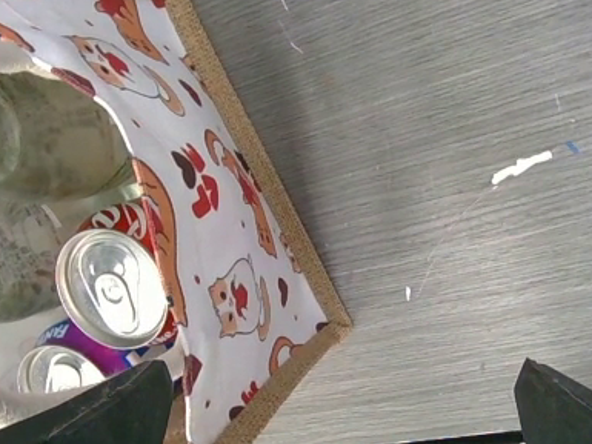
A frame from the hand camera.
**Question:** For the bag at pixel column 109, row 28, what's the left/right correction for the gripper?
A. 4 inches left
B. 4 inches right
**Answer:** A

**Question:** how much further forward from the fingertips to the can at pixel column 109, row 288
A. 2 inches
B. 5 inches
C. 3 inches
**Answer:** C

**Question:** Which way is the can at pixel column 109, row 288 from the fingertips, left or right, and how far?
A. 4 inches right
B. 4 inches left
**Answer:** B

